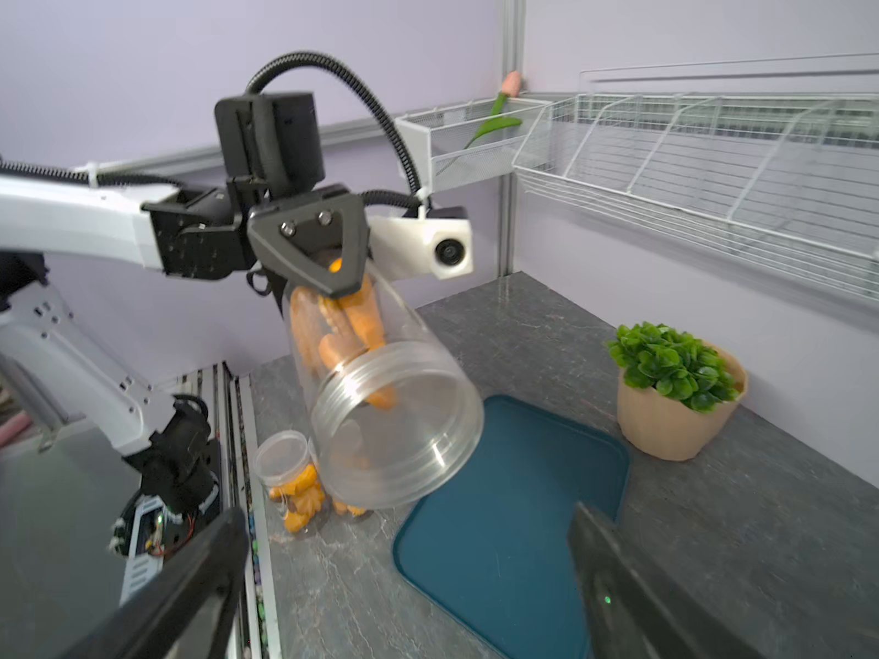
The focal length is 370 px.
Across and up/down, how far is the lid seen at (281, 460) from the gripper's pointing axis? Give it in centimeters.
Left by 15.0 cm, down by 24.1 cm
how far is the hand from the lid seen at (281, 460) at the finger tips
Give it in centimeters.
38.2 cm
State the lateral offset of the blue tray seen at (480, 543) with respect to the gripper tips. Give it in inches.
Right by 3.4 in
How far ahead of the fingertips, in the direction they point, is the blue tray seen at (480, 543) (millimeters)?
228 mm
